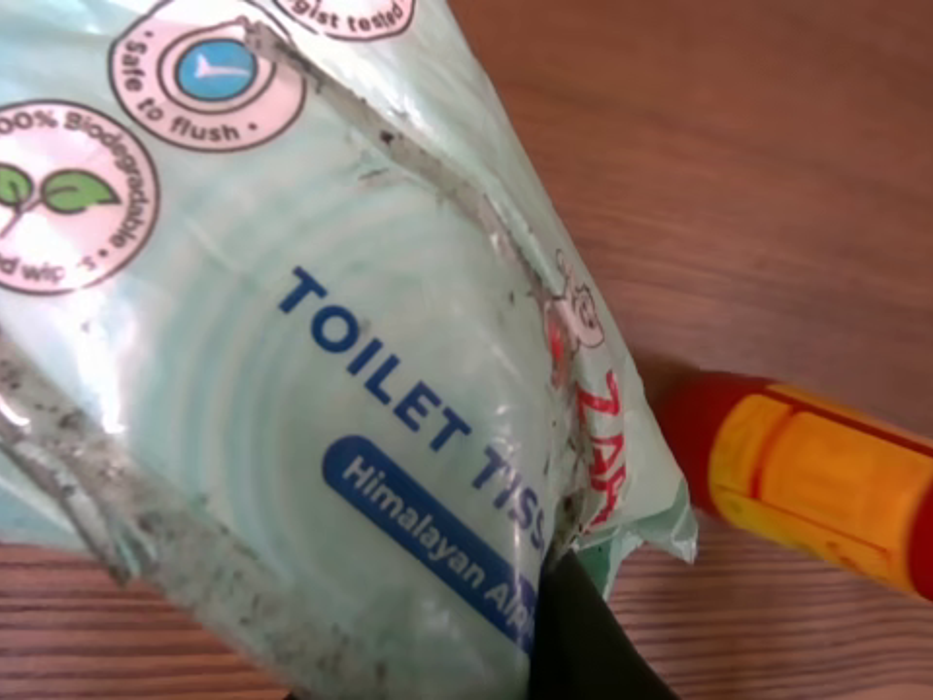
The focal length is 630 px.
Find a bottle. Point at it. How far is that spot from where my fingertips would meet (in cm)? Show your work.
Where the fingertips would meet: at (478, 575), depth ≈ 9.5 cm
Bottle: at (916, 512), depth ≈ 17.5 cm
Ahead = object depth - fingertip depth = 17.5 - 9.5 = 8.0 cm
Right of the fingertips ≈ 12.2 cm
Down from the fingertips ≈ 1.1 cm
Straight-line distance = √(ahead² + right² + down²) = √(8.0² + 12.2² + 1.1²) = 14.6 cm
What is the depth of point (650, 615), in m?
0.30
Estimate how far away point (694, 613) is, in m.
0.31
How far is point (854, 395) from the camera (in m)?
0.32
